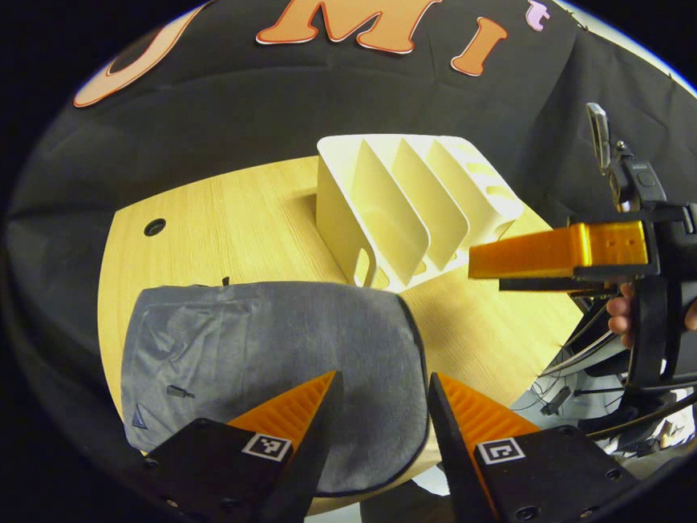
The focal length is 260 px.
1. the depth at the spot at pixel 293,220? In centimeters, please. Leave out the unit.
52.0
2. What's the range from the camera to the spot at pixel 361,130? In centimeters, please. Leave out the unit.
62.5
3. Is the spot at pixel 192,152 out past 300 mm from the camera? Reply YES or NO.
YES.
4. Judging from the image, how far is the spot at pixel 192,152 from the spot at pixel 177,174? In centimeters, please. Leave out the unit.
8.1
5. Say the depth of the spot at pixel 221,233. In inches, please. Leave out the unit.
18.8
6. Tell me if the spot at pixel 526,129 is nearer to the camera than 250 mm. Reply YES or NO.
NO.
